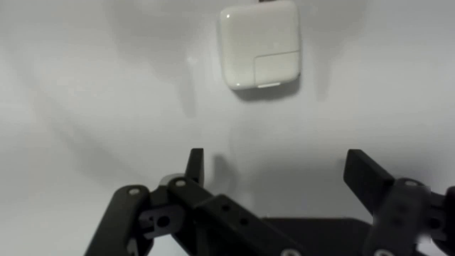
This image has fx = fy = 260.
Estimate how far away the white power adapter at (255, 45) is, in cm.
14.9
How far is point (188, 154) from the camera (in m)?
0.194
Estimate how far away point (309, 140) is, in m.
0.201
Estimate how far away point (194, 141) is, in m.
0.191
